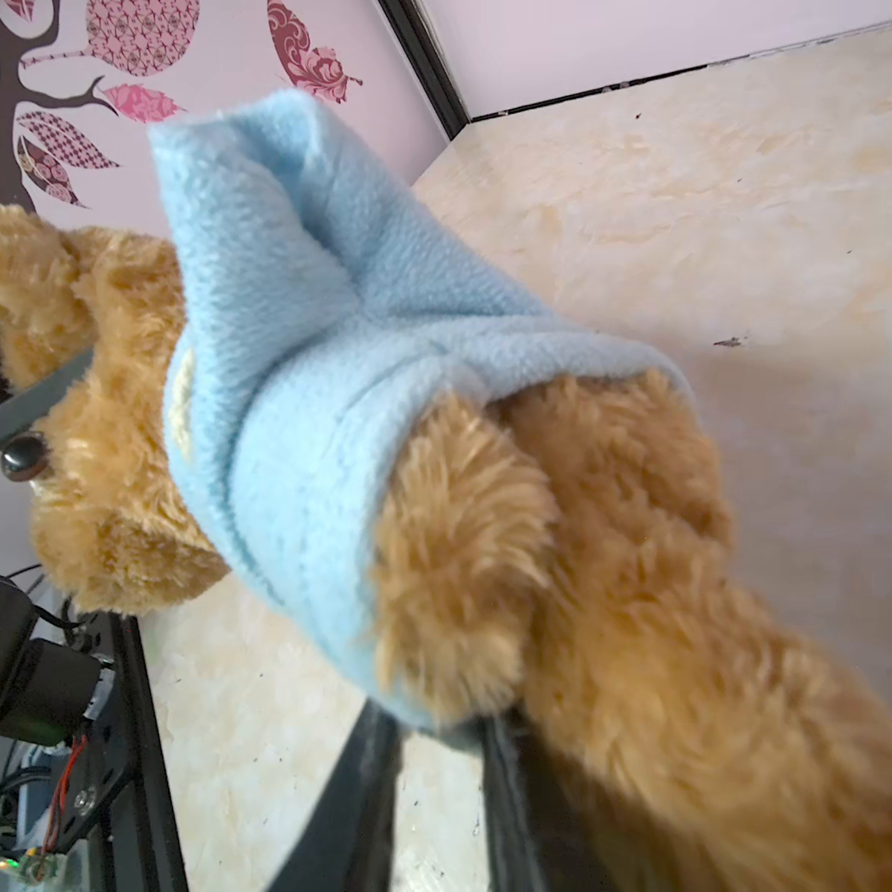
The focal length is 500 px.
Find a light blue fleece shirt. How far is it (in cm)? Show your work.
Position in the image: (346, 314)
Opposite edges: (209, 538), (440, 225)
Span in the image = √((440 - 209)² + (538 - 225)²) = 389 px
Real span ≈ 7.6 cm
Distance from the camera = focal length · real span / span in the image = 500 · 7.6 / 389 = 9.8 cm
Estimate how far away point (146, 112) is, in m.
0.586
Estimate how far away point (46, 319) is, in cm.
13.8
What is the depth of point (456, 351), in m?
0.085
